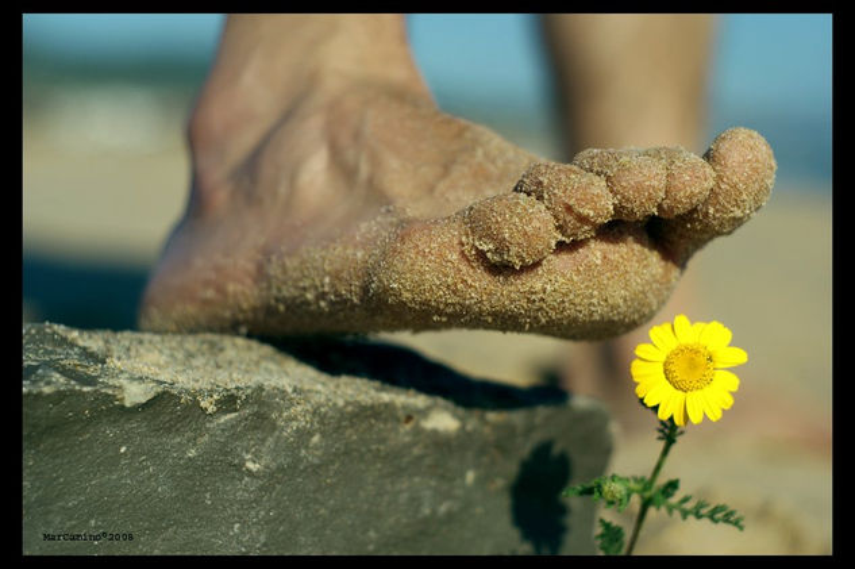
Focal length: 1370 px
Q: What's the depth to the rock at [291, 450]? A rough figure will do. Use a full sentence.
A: From the viewpoint of this photo, the rock at [291, 450] is 19 inches away.
